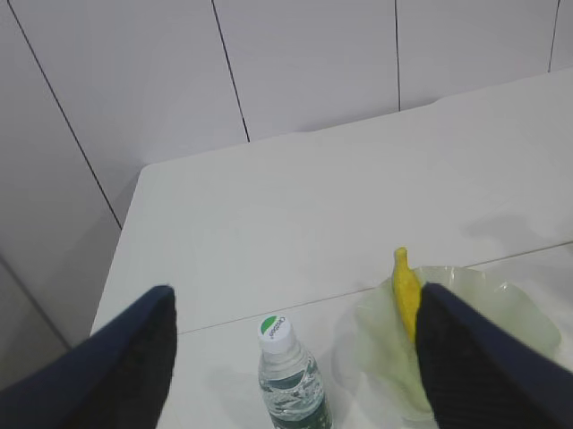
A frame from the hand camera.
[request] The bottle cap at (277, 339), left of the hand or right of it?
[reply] left
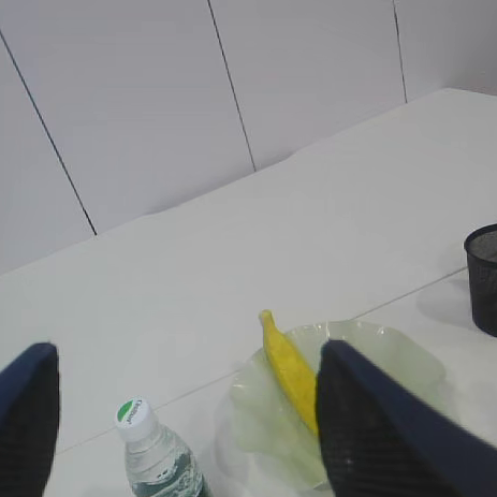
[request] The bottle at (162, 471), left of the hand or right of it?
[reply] left
